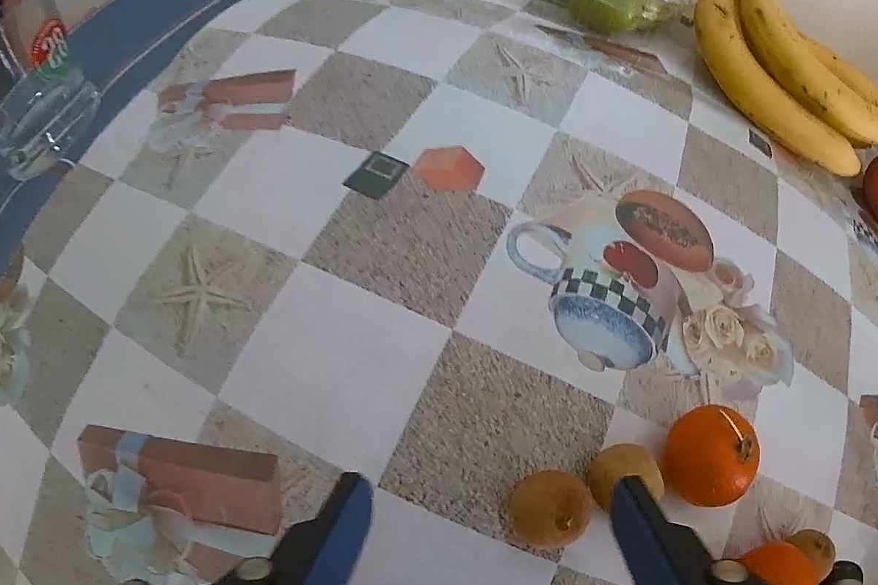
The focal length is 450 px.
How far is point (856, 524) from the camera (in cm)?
16.2
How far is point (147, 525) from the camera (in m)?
0.120
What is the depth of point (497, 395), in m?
0.158
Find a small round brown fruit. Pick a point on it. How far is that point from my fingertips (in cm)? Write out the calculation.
Where the fingertips would meet: pixel (486, 477), depth ≈ 13.1 cm
Small round brown fruit: pixel (550, 504), depth ≈ 12.7 cm
Forward = object depth − fingertip depth = 12.7 − 13.1 = -0.4 cm
Right of the fingertips ≈ 1.9 cm
Down from the fingertips ≈ 0.8 cm
Straight-line distance = √(forward² + right² + down²) = √((-0.4)² + 1.9² + 0.8²) = 2.1 cm
